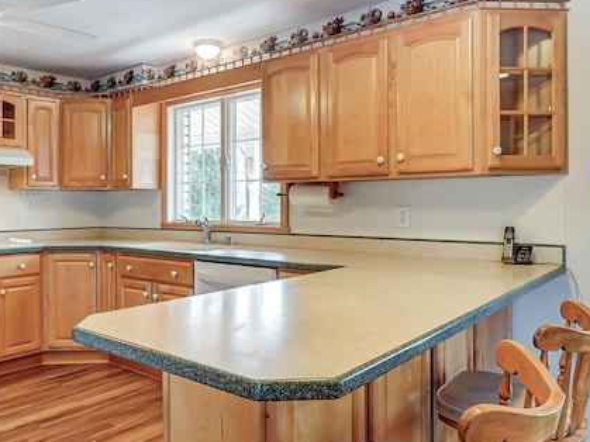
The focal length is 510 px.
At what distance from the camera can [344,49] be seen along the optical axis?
2836 mm

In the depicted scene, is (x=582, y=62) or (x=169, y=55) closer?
(x=582, y=62)

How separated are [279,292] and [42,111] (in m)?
3.19

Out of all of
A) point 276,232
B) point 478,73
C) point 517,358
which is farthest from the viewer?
point 276,232

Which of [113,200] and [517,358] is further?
[113,200]

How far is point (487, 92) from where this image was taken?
241 cm

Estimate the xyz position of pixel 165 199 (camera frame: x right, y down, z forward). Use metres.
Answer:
(-1.11, -0.19, 4.25)

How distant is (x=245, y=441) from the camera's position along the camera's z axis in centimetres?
115

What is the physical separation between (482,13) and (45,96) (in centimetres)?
345

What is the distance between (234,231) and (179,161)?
0.95m

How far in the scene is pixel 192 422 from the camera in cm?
125

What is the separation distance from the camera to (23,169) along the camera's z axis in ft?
12.8

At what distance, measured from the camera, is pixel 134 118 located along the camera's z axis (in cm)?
409

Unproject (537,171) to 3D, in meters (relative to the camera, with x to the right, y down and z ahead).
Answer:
(1.11, -0.23, 2.49)

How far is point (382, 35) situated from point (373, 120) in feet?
1.43

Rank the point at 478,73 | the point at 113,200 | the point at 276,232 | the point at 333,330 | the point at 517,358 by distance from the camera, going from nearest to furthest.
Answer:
the point at 517,358 → the point at 333,330 → the point at 478,73 → the point at 276,232 → the point at 113,200

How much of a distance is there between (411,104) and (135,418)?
88.4 inches

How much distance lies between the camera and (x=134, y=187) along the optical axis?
4108mm

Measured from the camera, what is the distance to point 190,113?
4.20m

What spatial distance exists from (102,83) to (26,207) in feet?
4.47

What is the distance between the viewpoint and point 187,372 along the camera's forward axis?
97cm

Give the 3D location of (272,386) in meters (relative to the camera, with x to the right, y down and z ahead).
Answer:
(-0.04, 0.28, 0.87)
